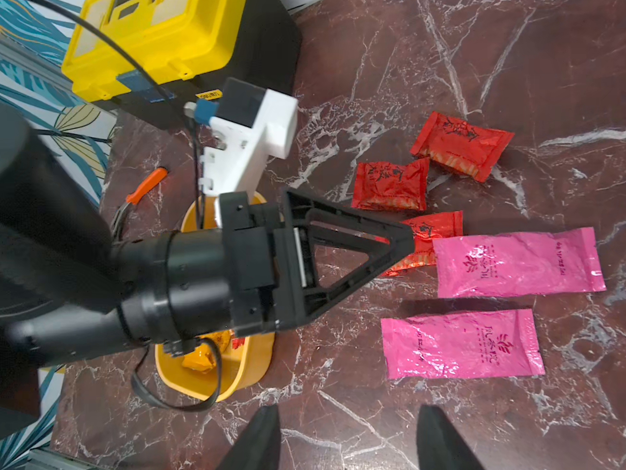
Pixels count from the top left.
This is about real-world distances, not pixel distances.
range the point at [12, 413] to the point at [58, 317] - 1.7 inches
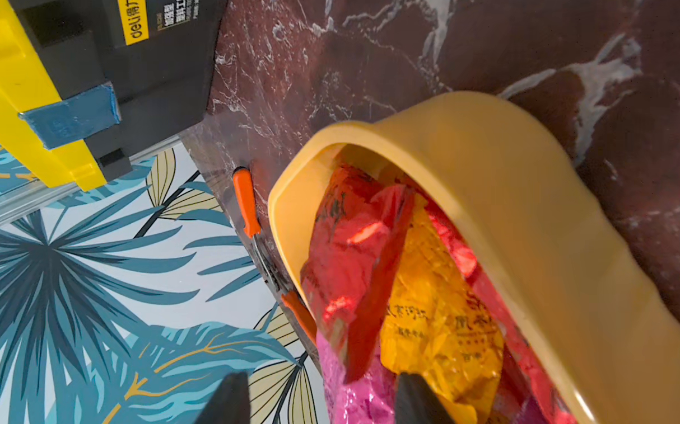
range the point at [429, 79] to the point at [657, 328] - 4.5 inches
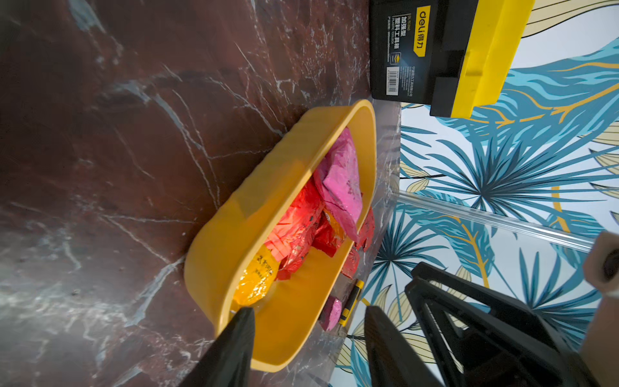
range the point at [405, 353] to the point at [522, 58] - 24.0 inches
